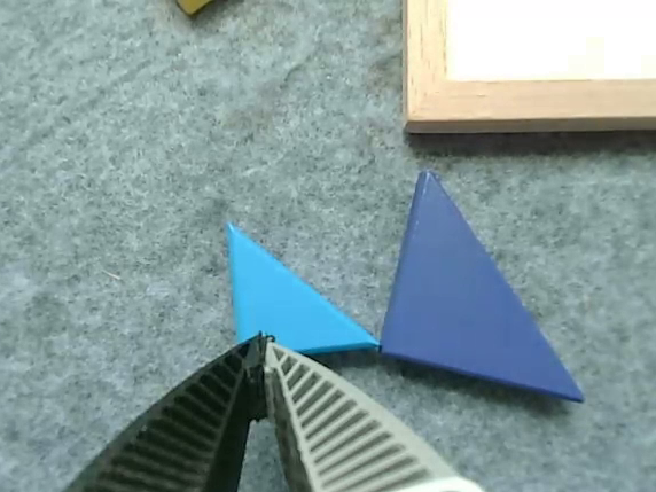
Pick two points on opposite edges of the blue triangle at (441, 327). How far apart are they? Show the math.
Physical size: about 3.0 cm
Endpoints: (399, 356), (507, 283)
Size in the image = sqrt((507 - 399)^2 + (356 - 283)^2) = 130 px
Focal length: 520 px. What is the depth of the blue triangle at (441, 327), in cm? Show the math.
Depth = focal length * physical size / size in the image = 520 * 3.0 / 130 = 12.0 cm
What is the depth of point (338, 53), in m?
0.139
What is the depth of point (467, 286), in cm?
12.2
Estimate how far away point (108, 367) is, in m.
0.137
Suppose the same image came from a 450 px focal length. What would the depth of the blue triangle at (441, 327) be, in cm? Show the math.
Depth = focal length * physical size / size in the image = 450 * 3.0 / 130 = 10.4 cm
